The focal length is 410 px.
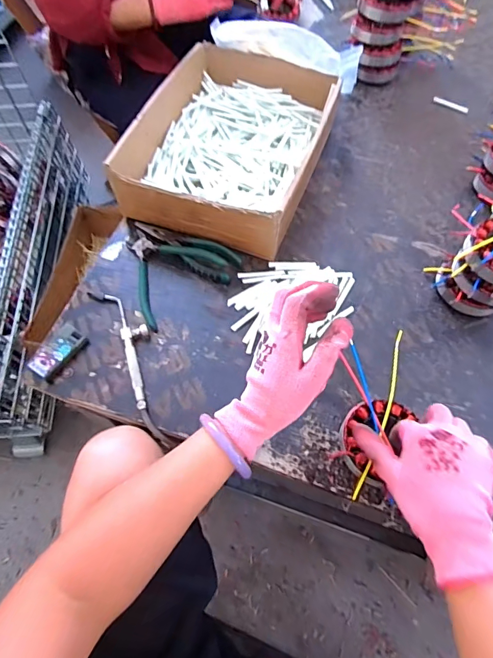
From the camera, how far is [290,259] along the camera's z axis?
0.564 meters

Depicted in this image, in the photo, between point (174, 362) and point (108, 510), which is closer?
point (108, 510)

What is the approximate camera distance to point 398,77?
758 mm

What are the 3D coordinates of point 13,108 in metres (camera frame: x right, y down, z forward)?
(-0.588, -0.556, 1.030)

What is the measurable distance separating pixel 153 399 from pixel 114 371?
6.3 centimetres

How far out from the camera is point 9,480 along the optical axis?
3.180ft

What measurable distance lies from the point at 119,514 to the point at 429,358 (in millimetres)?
381

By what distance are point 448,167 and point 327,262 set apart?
0.939 ft

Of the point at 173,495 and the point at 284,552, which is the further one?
the point at 284,552

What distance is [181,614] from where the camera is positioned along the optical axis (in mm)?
400

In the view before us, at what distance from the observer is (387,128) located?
2.295ft

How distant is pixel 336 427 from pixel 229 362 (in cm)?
14.4

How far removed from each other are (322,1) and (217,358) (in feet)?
2.782

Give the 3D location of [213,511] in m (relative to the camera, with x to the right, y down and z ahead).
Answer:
(-0.076, 0.412, 0.925)

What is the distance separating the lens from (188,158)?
2.026 ft

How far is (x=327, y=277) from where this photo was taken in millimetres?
544

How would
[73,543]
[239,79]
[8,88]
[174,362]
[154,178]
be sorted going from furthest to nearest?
[8,88], [239,79], [154,178], [174,362], [73,543]

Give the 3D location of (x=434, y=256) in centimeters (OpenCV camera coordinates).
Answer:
(26.1, -10.0, 56.7)

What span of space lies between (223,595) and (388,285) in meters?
0.730

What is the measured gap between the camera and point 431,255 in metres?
0.568

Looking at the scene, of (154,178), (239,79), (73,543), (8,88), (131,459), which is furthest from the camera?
(8,88)

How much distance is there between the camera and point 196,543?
0.501m

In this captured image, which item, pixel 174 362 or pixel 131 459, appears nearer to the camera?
pixel 131 459
